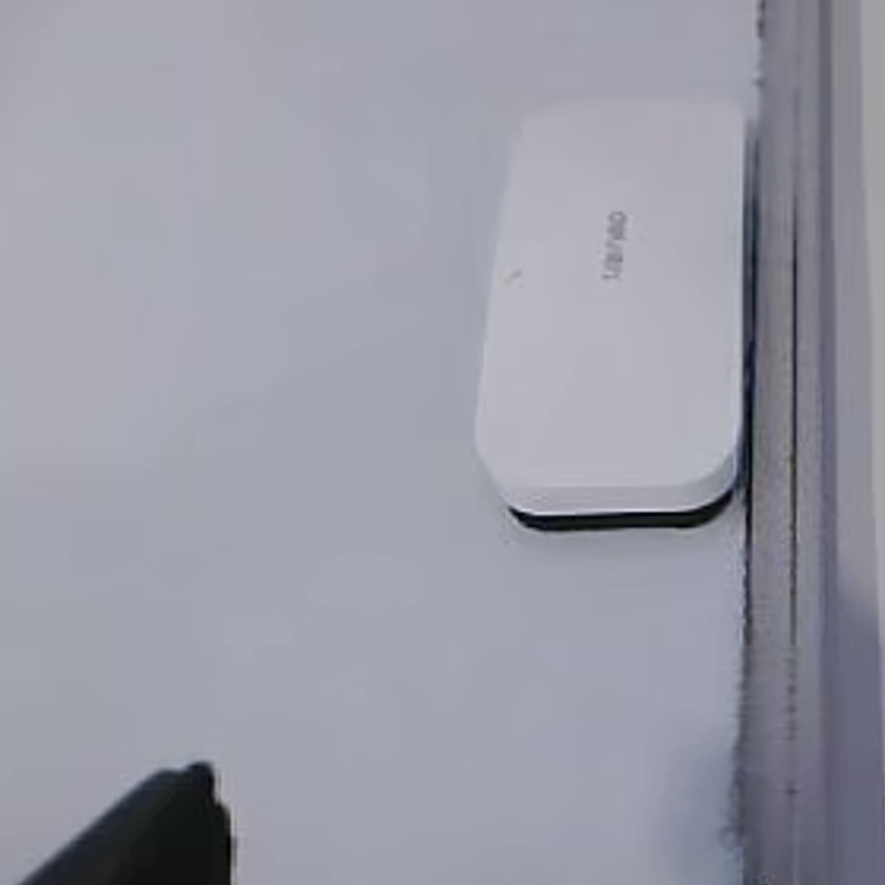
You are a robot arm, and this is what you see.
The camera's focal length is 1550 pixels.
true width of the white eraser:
6.5 centimeters
